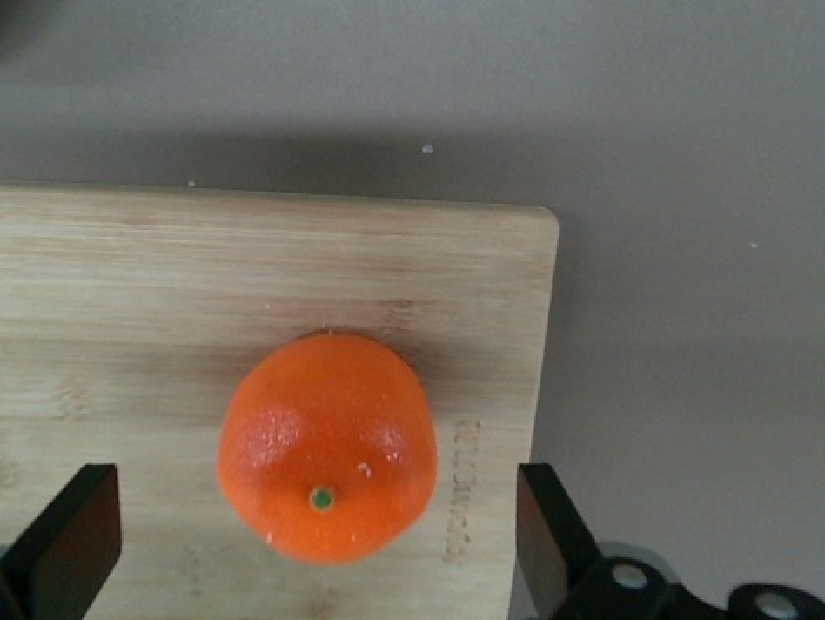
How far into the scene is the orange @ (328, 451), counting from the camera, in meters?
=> The camera is separated from the orange @ (328, 451) by 0.205 m.
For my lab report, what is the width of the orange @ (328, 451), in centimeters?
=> The span of the orange @ (328, 451) from edge to edge is 7.2 cm.
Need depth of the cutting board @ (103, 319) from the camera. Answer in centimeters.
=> The cutting board @ (103, 319) has a depth from the camera of 25.1 cm.
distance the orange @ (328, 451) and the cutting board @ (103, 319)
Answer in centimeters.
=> Measured point to point, the orange @ (328, 451) and the cutting board @ (103, 319) are 10.3 cm apart.
